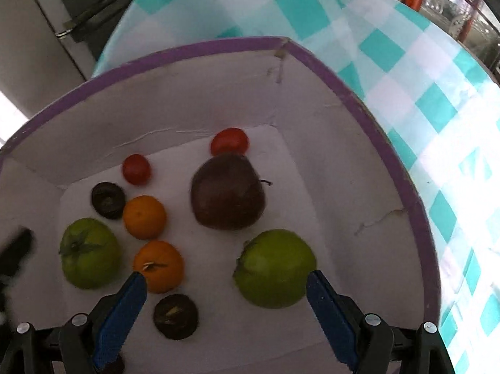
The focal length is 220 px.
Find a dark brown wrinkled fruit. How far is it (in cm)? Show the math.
Pixel: (226, 193)
Opposite edges: (216, 156), (235, 229)
Apparent size = sqrt((235 - 216)**2 + (229 - 156)**2) = 75 px
Real size ~ 5.8 cm
Distance from the camera = focal length * real size / apparent size = 220 * 5.8 / 75 = 17.0 cm
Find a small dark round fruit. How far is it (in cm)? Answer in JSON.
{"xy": [174, 312], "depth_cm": 16.1}
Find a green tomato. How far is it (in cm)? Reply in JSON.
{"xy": [90, 252], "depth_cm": 15.8}
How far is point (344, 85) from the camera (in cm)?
12.1
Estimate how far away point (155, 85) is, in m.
0.156
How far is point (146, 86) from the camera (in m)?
0.154
